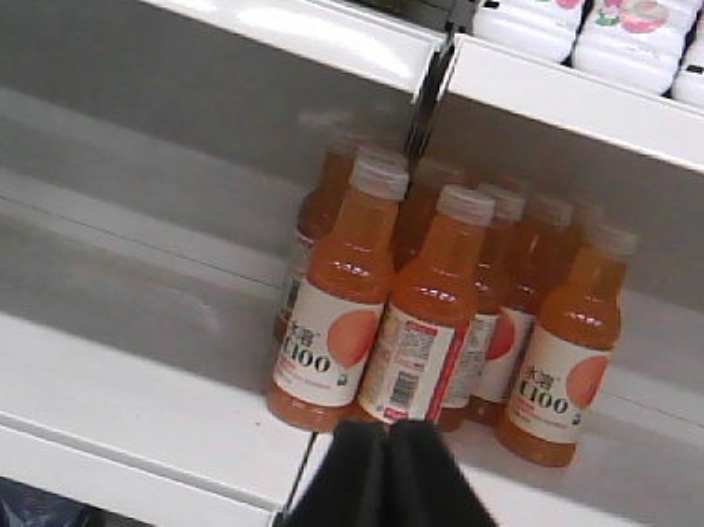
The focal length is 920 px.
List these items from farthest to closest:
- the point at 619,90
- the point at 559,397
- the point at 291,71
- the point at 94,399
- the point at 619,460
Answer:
the point at 291,71 > the point at 619,460 > the point at 559,397 > the point at 94,399 > the point at 619,90

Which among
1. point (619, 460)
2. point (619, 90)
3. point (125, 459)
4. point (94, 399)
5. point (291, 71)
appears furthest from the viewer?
point (291, 71)

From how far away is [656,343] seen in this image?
2.811 feet

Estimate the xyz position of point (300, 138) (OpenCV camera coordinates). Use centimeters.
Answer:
(-4.7, -11.5, 85.0)

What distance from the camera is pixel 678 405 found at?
34.01 inches

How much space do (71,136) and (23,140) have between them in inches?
1.82

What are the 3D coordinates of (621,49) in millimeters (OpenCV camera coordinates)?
(159, -127, 542)

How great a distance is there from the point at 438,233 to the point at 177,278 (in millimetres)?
321

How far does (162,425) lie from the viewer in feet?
2.012

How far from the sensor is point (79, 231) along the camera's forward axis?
0.885 metres

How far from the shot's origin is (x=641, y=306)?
85.1cm

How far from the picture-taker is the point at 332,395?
0.656 metres

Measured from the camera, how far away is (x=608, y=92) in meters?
0.464

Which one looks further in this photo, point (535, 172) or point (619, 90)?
point (535, 172)

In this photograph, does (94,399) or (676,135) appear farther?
(94,399)

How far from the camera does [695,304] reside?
84.3 cm

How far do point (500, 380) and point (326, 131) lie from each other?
0.913ft

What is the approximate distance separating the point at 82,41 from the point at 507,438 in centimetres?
51.5

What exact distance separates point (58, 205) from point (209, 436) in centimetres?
36.7

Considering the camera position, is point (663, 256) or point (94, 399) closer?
point (94, 399)

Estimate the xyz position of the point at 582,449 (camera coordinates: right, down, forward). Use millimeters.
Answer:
(194, 158, 774)

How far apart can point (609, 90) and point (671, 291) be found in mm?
430

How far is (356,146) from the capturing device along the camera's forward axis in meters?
0.772
